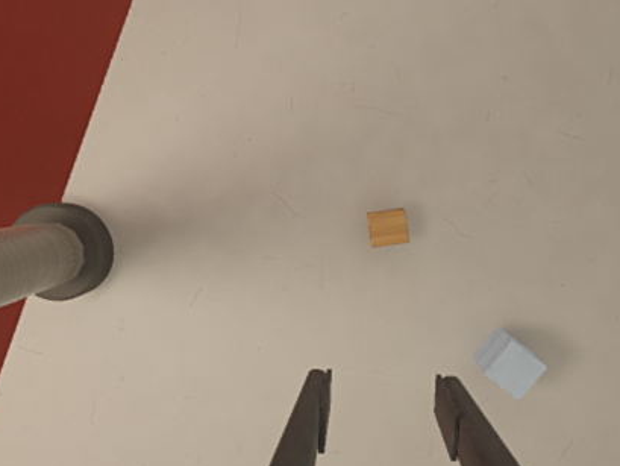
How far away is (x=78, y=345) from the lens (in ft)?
1.422

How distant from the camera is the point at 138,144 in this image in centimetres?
40.4

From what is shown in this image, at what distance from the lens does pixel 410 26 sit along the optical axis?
367 millimetres

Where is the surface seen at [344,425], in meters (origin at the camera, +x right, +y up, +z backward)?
(0.036, -0.188, -0.418)

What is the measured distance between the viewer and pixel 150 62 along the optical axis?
1.291 ft

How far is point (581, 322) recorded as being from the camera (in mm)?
384

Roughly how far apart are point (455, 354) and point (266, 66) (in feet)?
1.055

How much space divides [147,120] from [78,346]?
0.229 meters

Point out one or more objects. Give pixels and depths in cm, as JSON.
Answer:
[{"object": "block", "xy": [387, 228], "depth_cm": 37.2}]

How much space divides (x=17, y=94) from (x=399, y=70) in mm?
533

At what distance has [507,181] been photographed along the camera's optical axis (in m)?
0.375

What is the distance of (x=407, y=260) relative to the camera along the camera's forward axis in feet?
1.288

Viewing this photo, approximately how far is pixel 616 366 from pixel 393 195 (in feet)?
0.884

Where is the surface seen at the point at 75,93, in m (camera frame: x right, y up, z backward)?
(-0.374, 0.225, -0.710)

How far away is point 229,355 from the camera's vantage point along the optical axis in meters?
0.420
